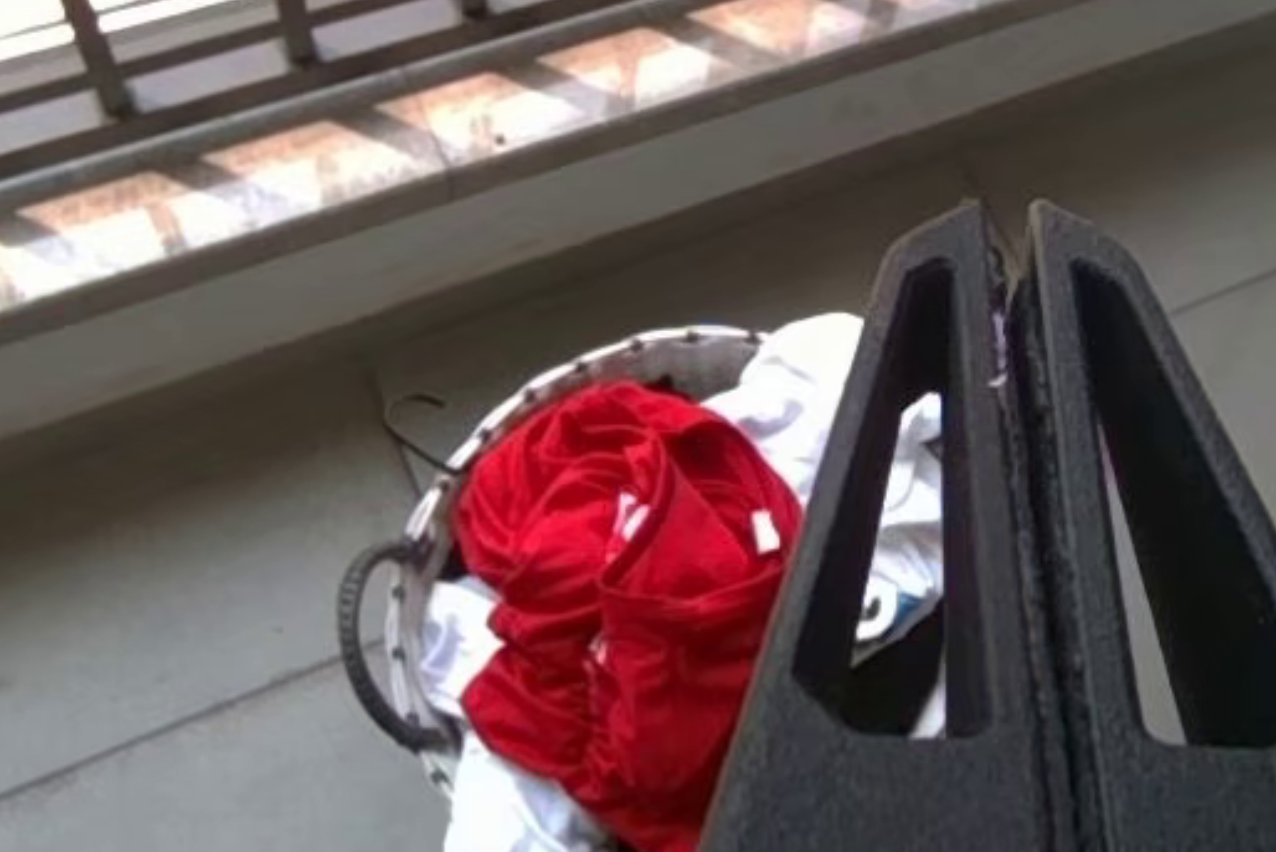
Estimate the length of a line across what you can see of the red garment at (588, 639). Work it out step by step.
Actual size ≈ 25.4 cm
Opposite edges: (545, 773), (666, 397)
Size in the image = √((666 − 545)² + (773 − 397)²) = 395 px
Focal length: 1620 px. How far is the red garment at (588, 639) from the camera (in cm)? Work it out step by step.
Depth = focal length × actual size / size in the image = 1620 × 25.4 / 395 = 104.2 cm
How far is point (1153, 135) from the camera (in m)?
1.674
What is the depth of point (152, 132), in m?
1.150
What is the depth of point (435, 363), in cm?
144.3
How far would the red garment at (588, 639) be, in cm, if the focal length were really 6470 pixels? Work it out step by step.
Depth = focal length × actual size / size in the image = 6470 × 25.4 / 395 = 416.0 cm
